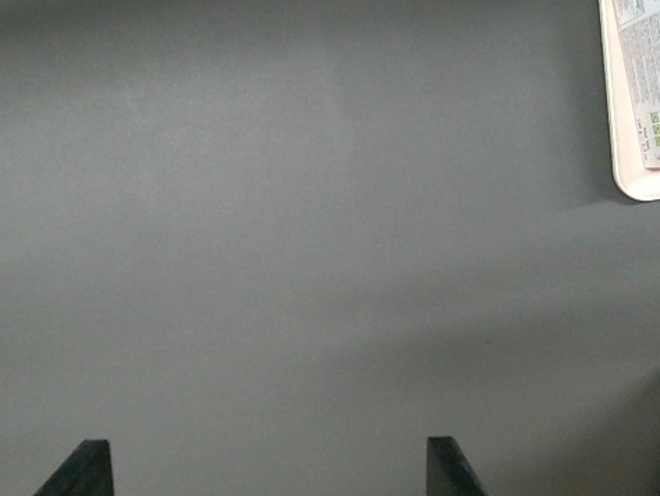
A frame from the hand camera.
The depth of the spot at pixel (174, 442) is 587mm.
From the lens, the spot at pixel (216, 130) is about 544mm away.
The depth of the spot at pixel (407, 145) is 548mm.
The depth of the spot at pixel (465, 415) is 584mm.
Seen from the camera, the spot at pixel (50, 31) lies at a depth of 529mm.
